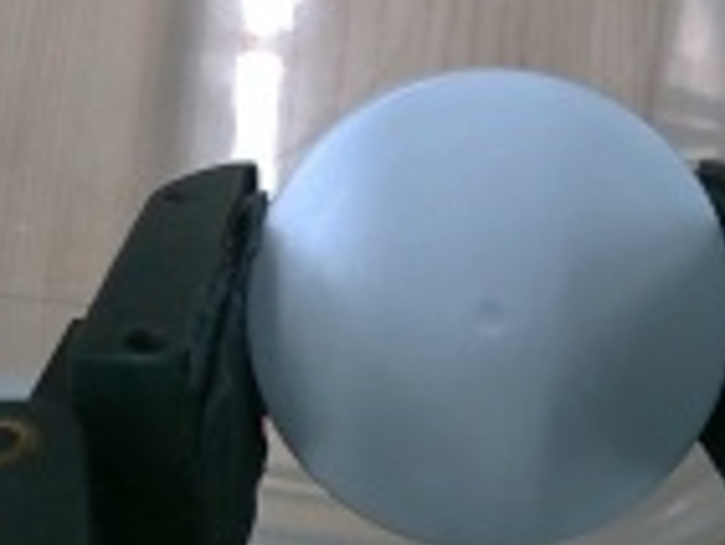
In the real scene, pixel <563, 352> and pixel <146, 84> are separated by 15.7 cm, point to point.
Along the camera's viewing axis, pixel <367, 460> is 8.8 cm out.
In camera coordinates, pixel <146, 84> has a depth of 22.4 cm.
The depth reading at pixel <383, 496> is 8.9 cm.
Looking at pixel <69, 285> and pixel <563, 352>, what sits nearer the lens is pixel <563, 352>.
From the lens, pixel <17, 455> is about 6.9 cm away.
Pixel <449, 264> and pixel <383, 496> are 1.9 cm apart.
